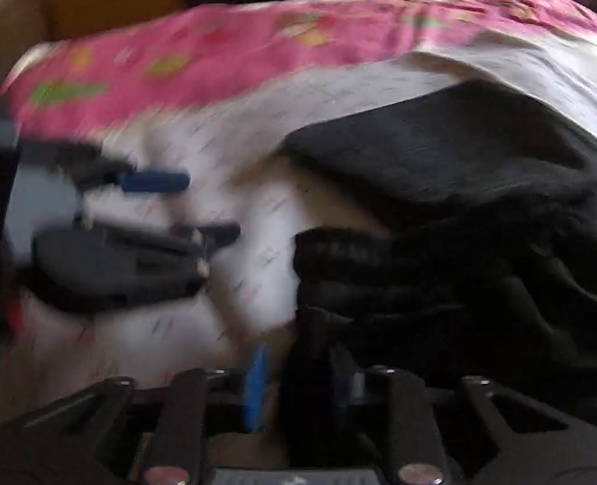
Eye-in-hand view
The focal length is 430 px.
In this picture, how far from the camera is the spot at pixel <536, 142> (cm)? No need to be exact.
About 31cm.

quick q: the spot at pixel <104, 116> under 80cm from the cam?
yes

Between the spot at pixel <261, 68> and the spot at pixel <1, 412>, how far is it (cm)? No need to be exact.
Straight line: 48cm.

In this image, which is closer: the spot at pixel <1, 412> or the spot at pixel <541, 413>?
I'd say the spot at pixel <541, 413>.

Next: the spot at pixel <265, 148> or the spot at pixel <261, 68>, which is closer to the camera?
The spot at pixel <265, 148> is closest.

